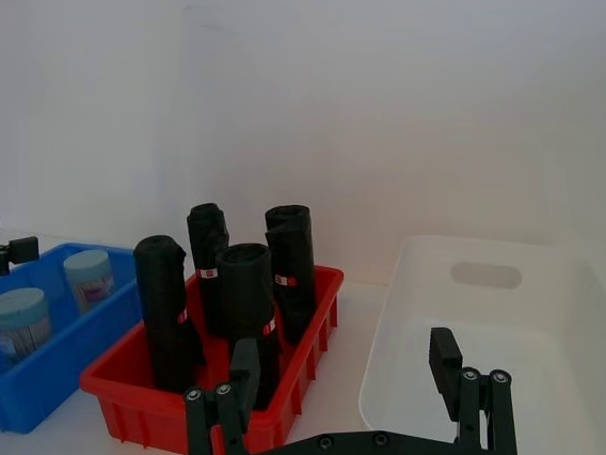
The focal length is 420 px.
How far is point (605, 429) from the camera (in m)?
0.343
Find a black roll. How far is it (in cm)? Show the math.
Position in the image: (176, 350)
Endpoints: (145, 318), (185, 311)
Apparent span = √((185 − 145)² + (318 − 311)²) = 41 px
Real span ≈ 3.6 cm
Depth = focal length × real span / apparent span = 420 × 3.6 / 41 = 36.9 cm
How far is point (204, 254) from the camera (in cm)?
45.9
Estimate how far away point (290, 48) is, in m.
0.517
